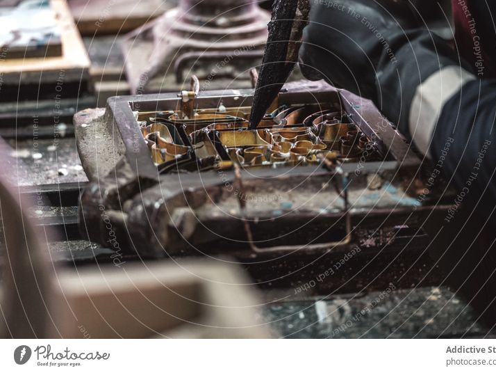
### Quick check: how far is the metal funnel tool @ (282, 37) from the black glove @ (371, 46)? [millimetres] No need to be exact.
~80 mm.

### Camera-to-metal mold frame range? [millimetres] No need to be exact.
~921 mm.

### how far away is the metal funnel tool from the camera in this shot
[millimetres] No need to be exact.
~983 mm.

### In the actual world, the metal mold frame @ (196, 195) is how far from the brass pattern insert @ (257, 145)? [millimetres] No need to be exact.
~141 mm.

